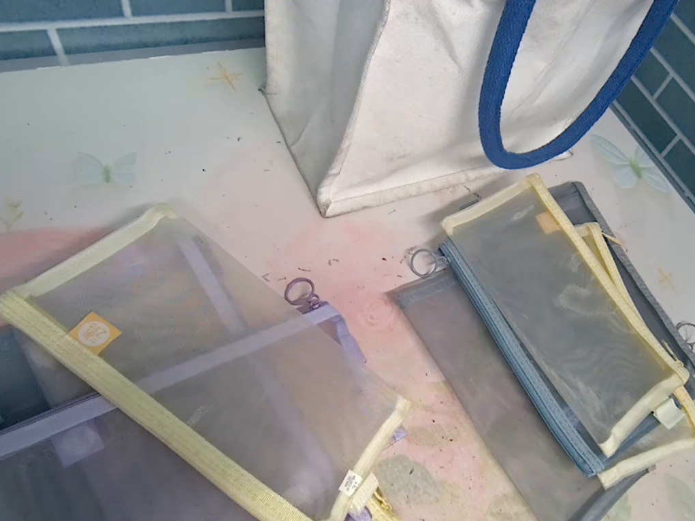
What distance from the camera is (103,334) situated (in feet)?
1.092

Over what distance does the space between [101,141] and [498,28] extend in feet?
1.068

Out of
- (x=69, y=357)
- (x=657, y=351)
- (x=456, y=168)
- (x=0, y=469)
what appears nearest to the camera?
(x=0, y=469)

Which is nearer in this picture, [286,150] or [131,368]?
[131,368]

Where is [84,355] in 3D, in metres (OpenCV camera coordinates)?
(-0.159, 0.058, 0.317)

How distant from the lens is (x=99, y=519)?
27.1cm

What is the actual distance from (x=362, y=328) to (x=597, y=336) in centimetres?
20.6

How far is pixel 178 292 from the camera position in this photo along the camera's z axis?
0.355 meters

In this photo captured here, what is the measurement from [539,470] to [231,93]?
42.2 cm

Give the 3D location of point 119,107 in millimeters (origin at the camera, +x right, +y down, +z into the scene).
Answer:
(-187, -118, 453)

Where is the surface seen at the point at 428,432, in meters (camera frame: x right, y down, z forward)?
(0.062, 0.123, 0.330)

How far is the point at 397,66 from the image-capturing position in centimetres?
32.9

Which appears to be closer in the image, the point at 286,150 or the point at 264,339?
the point at 264,339

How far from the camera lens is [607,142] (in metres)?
0.556

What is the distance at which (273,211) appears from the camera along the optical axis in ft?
1.369

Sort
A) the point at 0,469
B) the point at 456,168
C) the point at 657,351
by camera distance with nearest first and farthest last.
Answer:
the point at 0,469
the point at 657,351
the point at 456,168

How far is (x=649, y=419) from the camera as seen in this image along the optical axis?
1.095 feet

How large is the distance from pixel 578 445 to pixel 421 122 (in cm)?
27.0

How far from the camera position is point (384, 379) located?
33.4cm

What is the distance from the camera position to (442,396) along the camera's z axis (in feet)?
1.137

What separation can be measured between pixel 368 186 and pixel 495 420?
222 millimetres

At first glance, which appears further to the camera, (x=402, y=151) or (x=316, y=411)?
(x=402, y=151)

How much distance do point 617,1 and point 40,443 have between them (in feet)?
1.502
